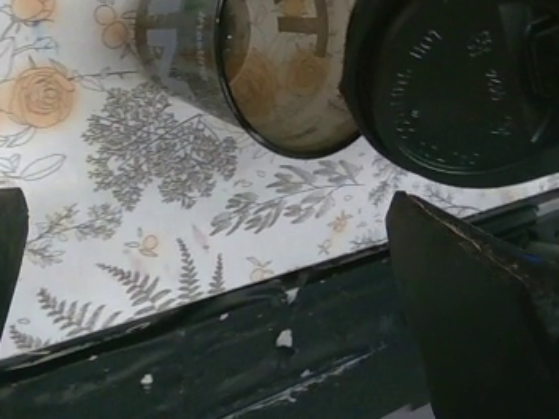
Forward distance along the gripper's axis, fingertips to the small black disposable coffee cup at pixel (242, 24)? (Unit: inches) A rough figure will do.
roughly 6 inches

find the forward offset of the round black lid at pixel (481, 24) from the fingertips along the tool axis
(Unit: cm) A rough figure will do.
roughly 4 centimeters

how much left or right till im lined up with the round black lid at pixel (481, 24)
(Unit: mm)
right: 70 millimeters

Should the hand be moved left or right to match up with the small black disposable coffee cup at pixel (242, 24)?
right

